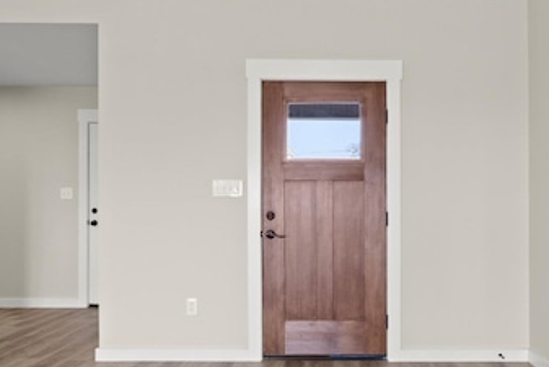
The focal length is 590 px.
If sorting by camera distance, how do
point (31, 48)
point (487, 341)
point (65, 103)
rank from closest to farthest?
point (487, 341) < point (31, 48) < point (65, 103)

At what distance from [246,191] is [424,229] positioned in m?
1.30

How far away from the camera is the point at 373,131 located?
4.19m

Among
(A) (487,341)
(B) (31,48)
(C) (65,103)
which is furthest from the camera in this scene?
(C) (65,103)

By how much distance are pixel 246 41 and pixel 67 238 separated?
3385 millimetres

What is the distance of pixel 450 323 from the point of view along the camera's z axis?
4.09 m

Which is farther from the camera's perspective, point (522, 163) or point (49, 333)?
point (49, 333)

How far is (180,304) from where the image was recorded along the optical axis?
4.28 meters

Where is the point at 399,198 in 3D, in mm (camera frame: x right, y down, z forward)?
(904, 105, 4128)

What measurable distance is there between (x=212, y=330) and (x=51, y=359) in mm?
1175

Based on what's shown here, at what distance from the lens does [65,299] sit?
6.48 metres

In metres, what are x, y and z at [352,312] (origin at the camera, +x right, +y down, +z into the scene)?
(0.57, 0.93, 4.22)

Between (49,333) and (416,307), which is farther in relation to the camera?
(49,333)

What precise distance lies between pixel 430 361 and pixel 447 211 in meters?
1.07

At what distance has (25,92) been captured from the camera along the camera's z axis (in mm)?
6576

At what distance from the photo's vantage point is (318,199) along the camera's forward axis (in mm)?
4246

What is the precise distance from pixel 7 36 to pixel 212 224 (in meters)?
2.24

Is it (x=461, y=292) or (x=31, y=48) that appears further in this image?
(x=31, y=48)

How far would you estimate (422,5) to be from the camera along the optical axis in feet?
13.6

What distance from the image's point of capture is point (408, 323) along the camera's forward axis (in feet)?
13.5

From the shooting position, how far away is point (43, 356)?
4.50m

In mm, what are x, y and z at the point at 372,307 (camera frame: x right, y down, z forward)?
(711, 894, 4190)

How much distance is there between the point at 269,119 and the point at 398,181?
1.03 metres
